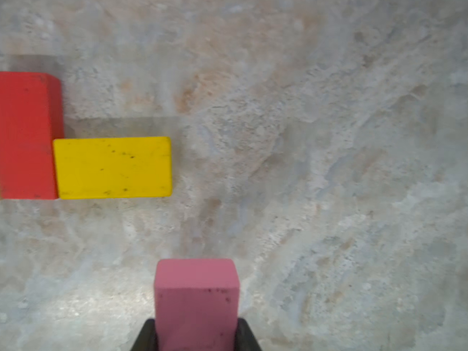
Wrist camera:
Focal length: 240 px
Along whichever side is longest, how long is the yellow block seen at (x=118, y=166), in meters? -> roughly 0.061 m
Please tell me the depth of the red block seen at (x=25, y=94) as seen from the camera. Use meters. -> roughly 0.123 m
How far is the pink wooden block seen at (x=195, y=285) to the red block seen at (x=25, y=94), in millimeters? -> roughly 123 mm
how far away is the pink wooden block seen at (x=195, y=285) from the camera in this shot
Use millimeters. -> roughly 78 mm
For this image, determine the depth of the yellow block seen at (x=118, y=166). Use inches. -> roughly 5.1 in
